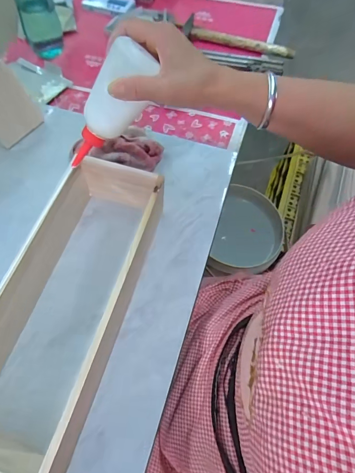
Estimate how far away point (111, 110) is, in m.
0.318
